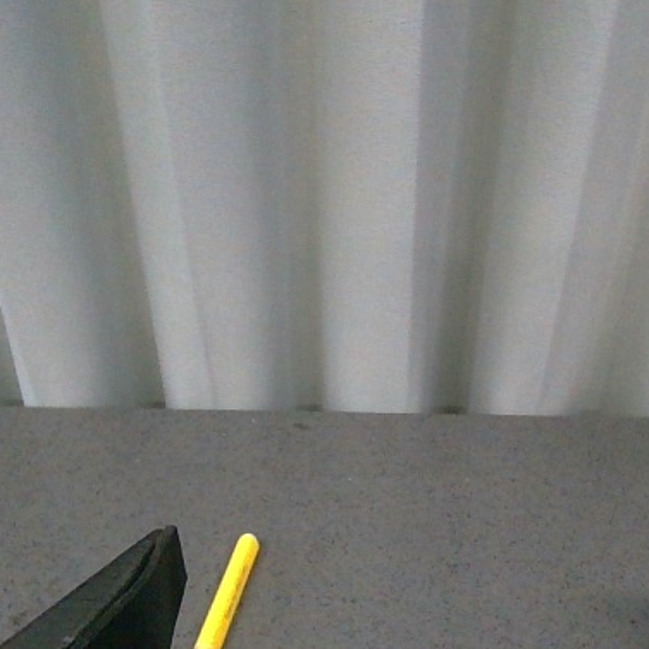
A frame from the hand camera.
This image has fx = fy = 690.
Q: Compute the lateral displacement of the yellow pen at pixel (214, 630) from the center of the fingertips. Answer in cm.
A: 11.5 centimetres left
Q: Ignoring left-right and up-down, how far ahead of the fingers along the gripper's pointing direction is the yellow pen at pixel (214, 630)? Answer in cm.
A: 21.2 centimetres
